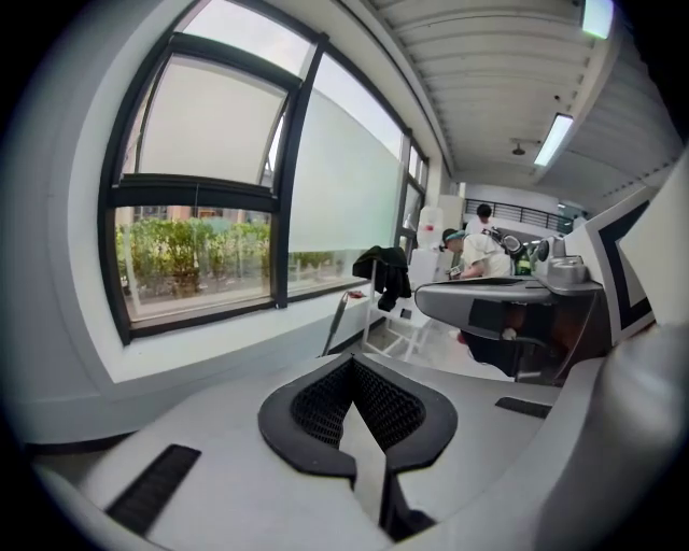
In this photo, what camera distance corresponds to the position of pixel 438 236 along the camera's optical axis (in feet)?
5.145

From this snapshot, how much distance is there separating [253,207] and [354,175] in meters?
0.953

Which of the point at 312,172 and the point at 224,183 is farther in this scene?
the point at 312,172

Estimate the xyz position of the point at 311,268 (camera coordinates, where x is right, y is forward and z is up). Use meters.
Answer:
(-0.282, 1.271, 0.044)

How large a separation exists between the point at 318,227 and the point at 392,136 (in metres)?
1.650

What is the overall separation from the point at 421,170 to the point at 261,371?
348.1 centimetres

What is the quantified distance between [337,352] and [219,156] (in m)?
1.460

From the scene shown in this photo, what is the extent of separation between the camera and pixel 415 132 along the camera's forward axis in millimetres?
1845

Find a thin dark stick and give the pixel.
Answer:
(336, 322)

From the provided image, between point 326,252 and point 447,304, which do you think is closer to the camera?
point 447,304

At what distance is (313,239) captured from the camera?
1173 millimetres

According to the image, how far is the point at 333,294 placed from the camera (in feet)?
4.531

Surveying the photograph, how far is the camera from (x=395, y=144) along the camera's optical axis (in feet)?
5.690

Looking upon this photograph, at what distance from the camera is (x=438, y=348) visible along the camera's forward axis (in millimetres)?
1341

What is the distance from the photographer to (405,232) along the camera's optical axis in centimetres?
234.0

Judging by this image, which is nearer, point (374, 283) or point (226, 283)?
point (226, 283)

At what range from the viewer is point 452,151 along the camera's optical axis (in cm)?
240.9

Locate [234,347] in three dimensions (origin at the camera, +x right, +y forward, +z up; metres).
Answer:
(-0.494, 0.593, -0.320)
